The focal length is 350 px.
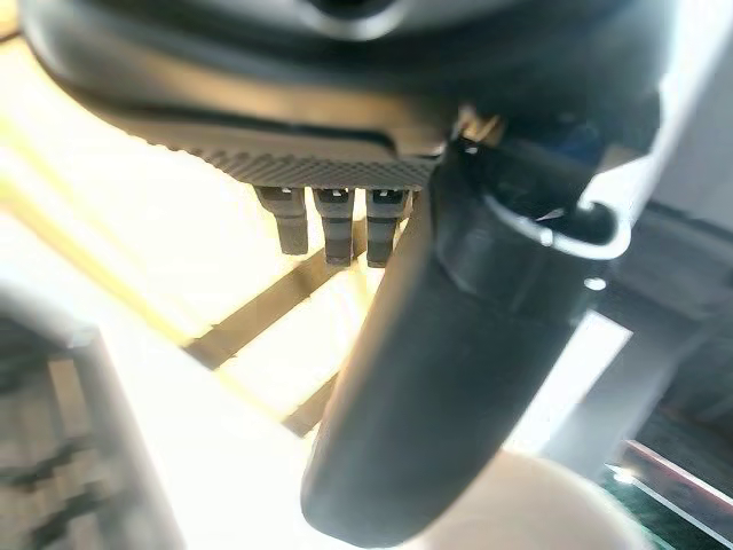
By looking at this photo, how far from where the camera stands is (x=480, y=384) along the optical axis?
6.3 cm

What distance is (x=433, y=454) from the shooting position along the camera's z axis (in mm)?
74

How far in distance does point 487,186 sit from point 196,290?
0.923 m

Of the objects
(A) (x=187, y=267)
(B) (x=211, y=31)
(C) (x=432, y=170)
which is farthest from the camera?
(A) (x=187, y=267)

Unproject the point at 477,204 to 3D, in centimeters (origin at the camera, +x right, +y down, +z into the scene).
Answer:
(1.4, -1.3, 5.1)

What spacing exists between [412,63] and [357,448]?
72 mm

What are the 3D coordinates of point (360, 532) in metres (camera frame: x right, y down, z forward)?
(-0.005, 0.061, 0.089)

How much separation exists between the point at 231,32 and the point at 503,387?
2.59 inches

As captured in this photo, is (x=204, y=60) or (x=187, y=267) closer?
(x=204, y=60)

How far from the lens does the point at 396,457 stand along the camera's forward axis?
2.97 inches

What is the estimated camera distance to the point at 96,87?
0.045 metres

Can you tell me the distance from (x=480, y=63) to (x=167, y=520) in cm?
41.7

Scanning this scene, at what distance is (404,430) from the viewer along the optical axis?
7.1 centimetres

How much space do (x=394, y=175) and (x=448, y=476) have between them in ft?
0.214

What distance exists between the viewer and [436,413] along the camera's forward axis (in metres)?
0.068

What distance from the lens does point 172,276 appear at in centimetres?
79.1

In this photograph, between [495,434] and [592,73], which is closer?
[592,73]

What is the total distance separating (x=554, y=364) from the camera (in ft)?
0.211

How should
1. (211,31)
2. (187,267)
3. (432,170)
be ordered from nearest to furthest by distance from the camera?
1. (211,31)
2. (432,170)
3. (187,267)

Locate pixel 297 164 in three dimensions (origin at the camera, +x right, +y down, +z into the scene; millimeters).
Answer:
(-15, -23, 64)

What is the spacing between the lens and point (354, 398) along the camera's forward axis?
0.074 m

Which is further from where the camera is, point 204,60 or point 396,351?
point 396,351
